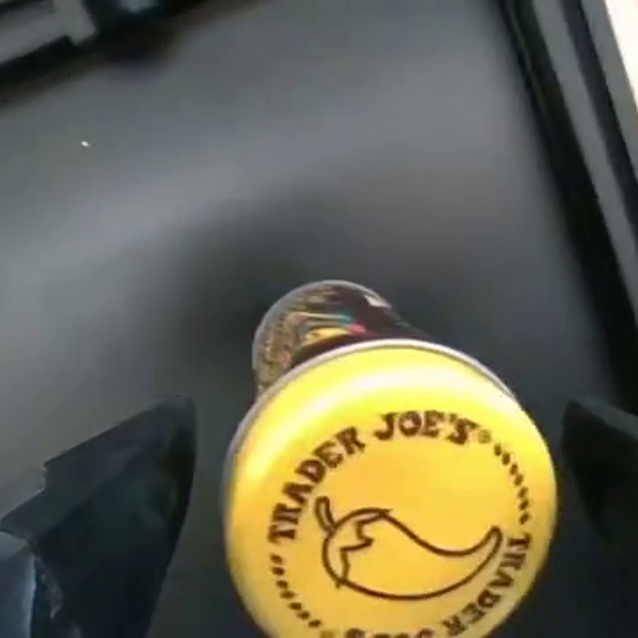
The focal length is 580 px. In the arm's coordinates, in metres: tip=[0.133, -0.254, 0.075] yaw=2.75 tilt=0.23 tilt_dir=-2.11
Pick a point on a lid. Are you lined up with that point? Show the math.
Lid: at (390, 504)
Where the gripper would land: (385, 420)
Offset right in the picture: about -0.003 m
Offset up in the picture: about -0.002 m
Picture right, in the arm's axes = (cos(yaw), sin(yaw)) = (cos(2.75), sin(2.75)) = (-0.924, 0.382)
Picture up, in the arm's axes = (-sin(yaw), cos(yaw)) = (-0.382, -0.924)
Move = offset right * picture right + offset up * picture up = -0.003 * (-0.924, 0.382) + (-0.002) * (-0.382, -0.924) = (0.004, 0.001) m
Target = tip + move = (0.133, -0.254) + (0.004, 0.001) = (0.137, -0.253) m
Distance to move = sqrt(0.004^2 + 0.001^2) = 0.004 m
Lined up (within 0.02 m)? 0.004 < 0.02, so yes
